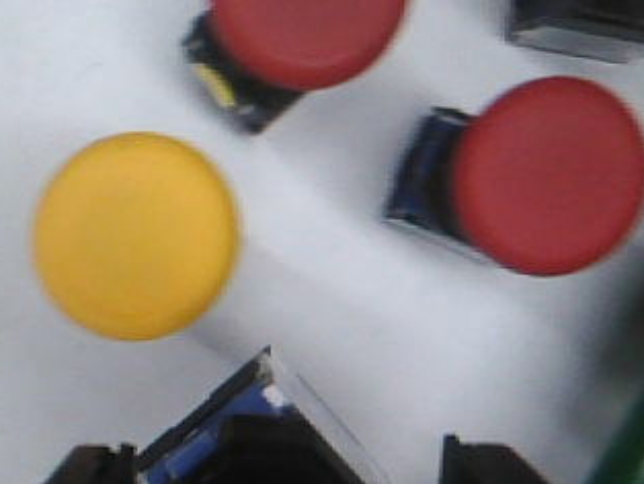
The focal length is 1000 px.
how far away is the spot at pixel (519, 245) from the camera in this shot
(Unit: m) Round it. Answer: 0.19 metres
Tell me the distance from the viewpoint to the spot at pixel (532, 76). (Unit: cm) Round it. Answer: 27 centimetres
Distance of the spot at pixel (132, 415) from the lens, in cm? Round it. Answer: 26 centimetres
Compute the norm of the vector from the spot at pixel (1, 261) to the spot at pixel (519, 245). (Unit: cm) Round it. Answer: 13 centimetres
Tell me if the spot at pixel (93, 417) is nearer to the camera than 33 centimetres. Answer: yes
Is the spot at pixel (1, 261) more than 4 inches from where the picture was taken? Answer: yes
